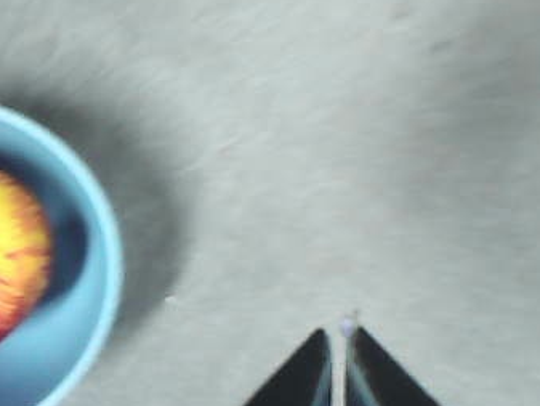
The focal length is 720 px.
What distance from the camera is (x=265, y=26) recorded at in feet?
1.077

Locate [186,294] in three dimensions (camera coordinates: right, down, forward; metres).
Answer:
(-0.036, 0.040, 0.320)

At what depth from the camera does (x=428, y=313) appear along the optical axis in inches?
13.05

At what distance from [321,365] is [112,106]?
231 millimetres

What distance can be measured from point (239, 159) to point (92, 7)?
89 millimetres

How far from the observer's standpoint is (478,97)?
338mm

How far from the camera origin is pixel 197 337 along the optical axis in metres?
0.319

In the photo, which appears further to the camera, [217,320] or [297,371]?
[217,320]

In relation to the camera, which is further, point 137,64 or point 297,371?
point 137,64

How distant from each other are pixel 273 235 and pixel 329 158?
44 mm

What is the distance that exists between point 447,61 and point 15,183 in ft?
0.646

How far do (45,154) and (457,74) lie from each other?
187 millimetres

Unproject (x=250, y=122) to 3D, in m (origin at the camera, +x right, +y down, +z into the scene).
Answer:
(-0.008, -0.036, 0.326)

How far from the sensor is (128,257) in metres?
0.318

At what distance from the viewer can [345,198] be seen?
329 mm

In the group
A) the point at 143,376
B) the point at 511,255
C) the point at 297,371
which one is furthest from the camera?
the point at 511,255

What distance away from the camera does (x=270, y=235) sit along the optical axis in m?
0.325

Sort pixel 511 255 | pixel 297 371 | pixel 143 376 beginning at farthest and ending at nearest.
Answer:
pixel 511 255 > pixel 143 376 > pixel 297 371

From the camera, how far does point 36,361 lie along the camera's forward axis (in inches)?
11.38

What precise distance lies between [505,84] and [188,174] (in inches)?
6.18

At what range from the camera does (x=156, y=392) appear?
316 millimetres

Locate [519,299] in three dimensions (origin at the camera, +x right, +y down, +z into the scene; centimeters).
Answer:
(12.0, 4.6, 33.6)
